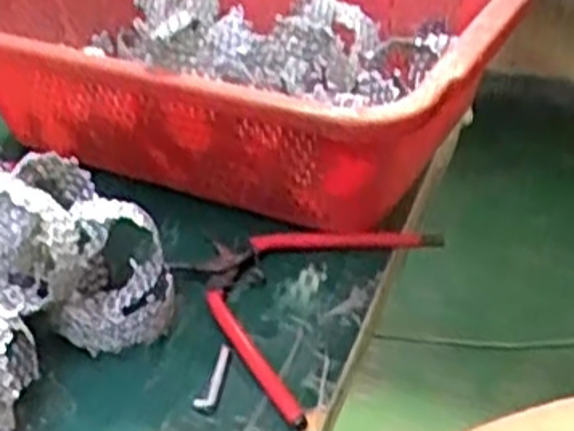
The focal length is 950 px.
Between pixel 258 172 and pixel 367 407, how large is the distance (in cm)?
79.0

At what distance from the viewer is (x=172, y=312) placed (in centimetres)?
48.2

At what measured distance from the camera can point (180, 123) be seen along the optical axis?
1.694 ft

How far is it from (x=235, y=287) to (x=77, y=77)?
150 mm

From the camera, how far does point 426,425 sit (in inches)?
52.10

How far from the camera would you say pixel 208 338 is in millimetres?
475

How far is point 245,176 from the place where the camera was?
52.6 cm

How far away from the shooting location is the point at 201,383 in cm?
45.2

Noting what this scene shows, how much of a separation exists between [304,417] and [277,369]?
44 mm

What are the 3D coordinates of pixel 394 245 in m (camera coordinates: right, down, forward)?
(0.060, 0.017, 0.533)

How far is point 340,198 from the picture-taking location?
1.706ft

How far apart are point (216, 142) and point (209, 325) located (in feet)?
0.33

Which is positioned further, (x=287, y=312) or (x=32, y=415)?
(x=287, y=312)

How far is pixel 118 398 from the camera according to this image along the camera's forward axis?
1.458 feet

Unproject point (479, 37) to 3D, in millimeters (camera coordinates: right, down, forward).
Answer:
(103, -95, 513)

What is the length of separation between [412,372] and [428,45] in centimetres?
85.2

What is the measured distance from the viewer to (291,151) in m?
0.49

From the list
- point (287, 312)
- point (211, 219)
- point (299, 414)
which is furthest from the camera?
point (211, 219)

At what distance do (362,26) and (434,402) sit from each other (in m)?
0.87

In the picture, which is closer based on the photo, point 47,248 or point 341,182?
point 47,248

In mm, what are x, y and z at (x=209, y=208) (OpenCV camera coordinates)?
(-45, -4, 554)

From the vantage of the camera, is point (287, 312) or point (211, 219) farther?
point (211, 219)

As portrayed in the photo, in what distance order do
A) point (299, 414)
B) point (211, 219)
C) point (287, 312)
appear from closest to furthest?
point (299, 414) < point (287, 312) < point (211, 219)
